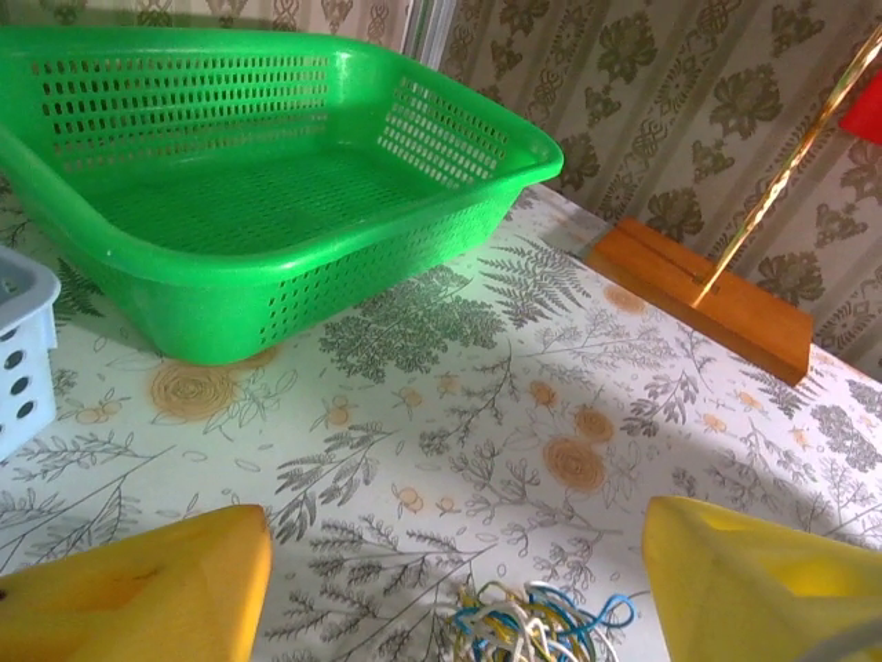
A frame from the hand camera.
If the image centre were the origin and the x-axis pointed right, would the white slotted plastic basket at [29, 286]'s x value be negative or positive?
negative

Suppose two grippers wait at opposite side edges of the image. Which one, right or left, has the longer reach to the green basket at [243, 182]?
right

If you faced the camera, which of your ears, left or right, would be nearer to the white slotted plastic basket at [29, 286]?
right

